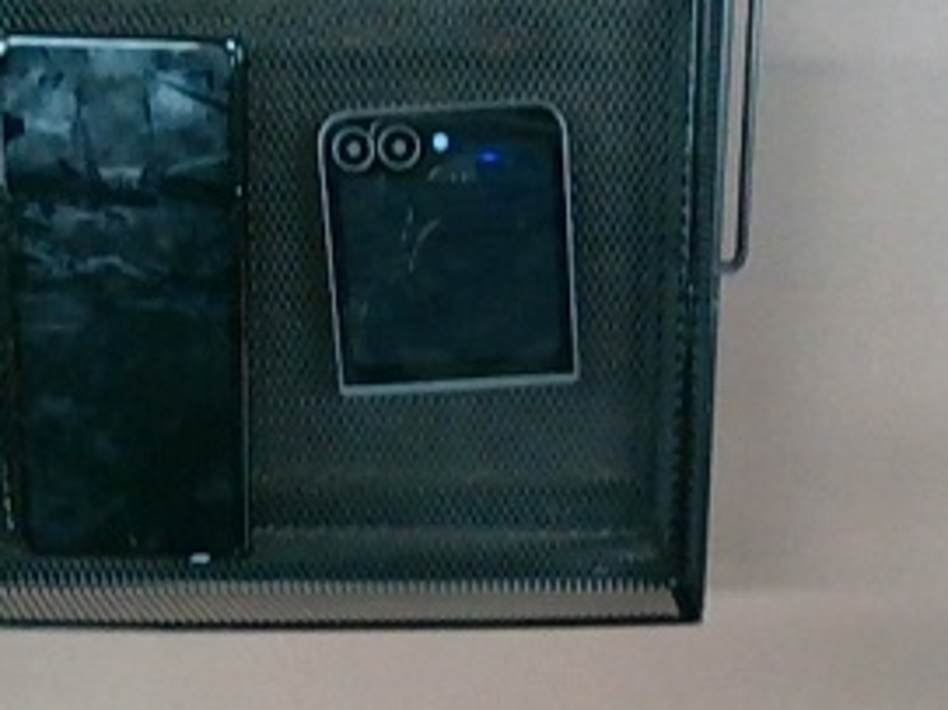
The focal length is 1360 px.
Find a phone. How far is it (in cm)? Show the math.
Position in the image: (117, 127)
Edge pixels: (120, 39), (125, 553)
Size in pixels = √((125 - 120)² + (553 - 39)²) = 514 px
Real size ≈ 15.3 cm
Depth = focal length × real size / size in pixels = 1360 × 15.3 / 514 = 40.5 cm
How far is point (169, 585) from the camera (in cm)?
42.9
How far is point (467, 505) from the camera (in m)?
0.478
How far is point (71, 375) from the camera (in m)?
0.406
